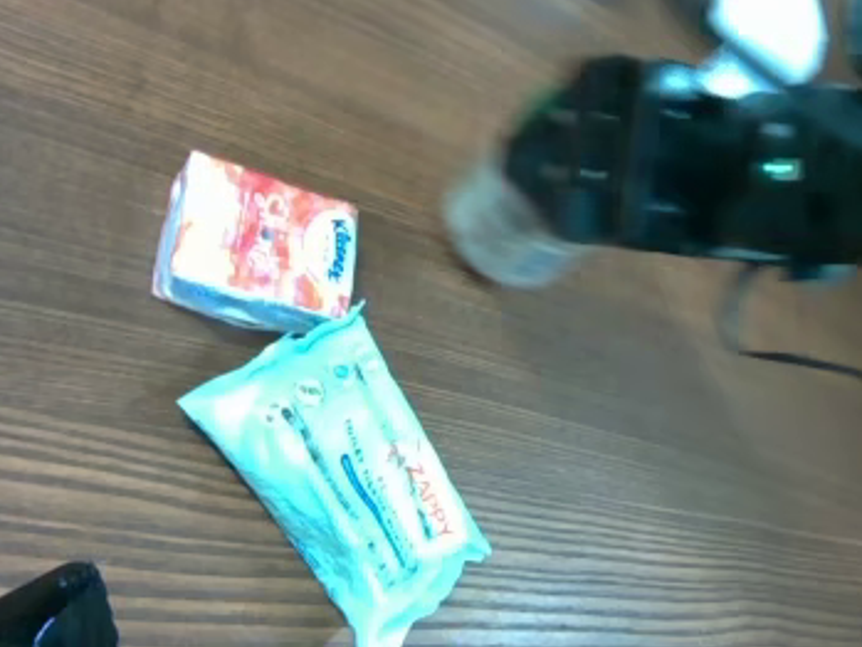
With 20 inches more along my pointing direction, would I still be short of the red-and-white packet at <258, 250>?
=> No
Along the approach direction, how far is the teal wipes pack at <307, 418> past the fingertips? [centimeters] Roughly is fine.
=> 18 centimeters
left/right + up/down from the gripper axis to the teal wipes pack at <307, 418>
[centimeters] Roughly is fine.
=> 7 centimeters to the left / 9 centimeters down
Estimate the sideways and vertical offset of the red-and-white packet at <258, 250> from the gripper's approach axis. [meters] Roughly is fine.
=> 0.09 meters to the left / 0.04 meters down
